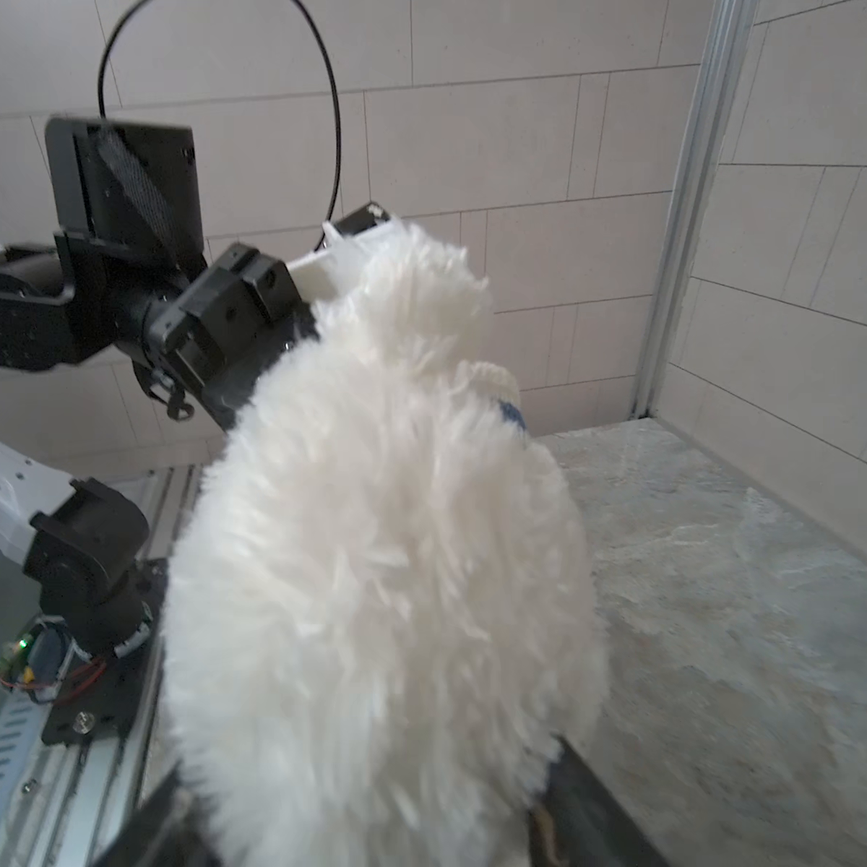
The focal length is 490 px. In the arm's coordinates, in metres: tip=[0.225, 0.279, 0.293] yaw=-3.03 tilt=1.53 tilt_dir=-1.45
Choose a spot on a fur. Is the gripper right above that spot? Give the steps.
Fur: at (383, 633)
Going straight down, the gripper lands at: (364, 746)
Error right in the picture ≈ 0.004 m
Error up in the picture ≈ -0.011 m, after correcting for the viewing angle (in raw pixels, the point is above the landing spot)
Picture right, in the arm's axes = (cos(yaw), sin(yaw)) = (cos(-3.03), sin(-3.03)) = (-0.994, -0.111)
Picture up, in the arm's axes = (-sin(yaw), cos(yaw)) = (0.111, -0.994)
Move = error right · picture right + error up · picture up = 0.004 · (-0.994, -0.111) + (-0.011) · (0.111, -0.994) = (-0.005, 0.010) m
Target = tip + move = (0.225, 0.279) + (-0.005, 0.010) = (0.220, 0.289) m
Length of the move = √((-0.005)² + 0.010²) = 0.011 m
Lined up (within 0.02 m)? 0.011 < 0.02, so yes
